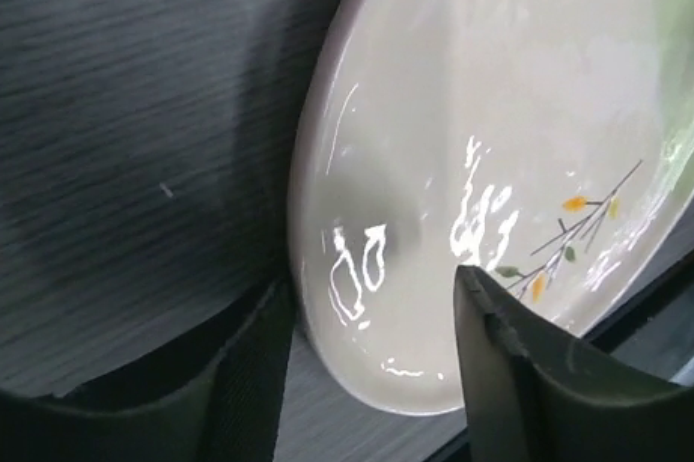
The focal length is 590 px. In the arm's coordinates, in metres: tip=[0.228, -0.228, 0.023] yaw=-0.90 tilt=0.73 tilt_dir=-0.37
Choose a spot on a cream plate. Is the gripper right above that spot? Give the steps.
Cream plate: at (533, 71)
Spot straight below the gripper: (358, 256)
Gap right in the image ≈ 0.060 m
Gap up in the image ≈ 0.038 m
Image right, in the arm's axes = (cos(yaw), sin(yaw)) = (cos(-0.90), sin(-0.90)) = (0.622, -0.783)
Image up, in the arm's axes = (-sin(yaw), cos(yaw)) = (0.783, 0.622)
Move = gap right · image right + gap up · image up = 0.060 · (0.622, -0.783) + 0.038 · (0.783, 0.622) = (0.067, -0.023) m
Goal = tip + move = (0.228, -0.228) + (0.067, -0.023) = (0.295, -0.251) m
Length of the move = √(0.067² + (-0.023)²) = 0.071 m
Lined up (within 0.02 m)? 0.071 ≥ 0.02, so no
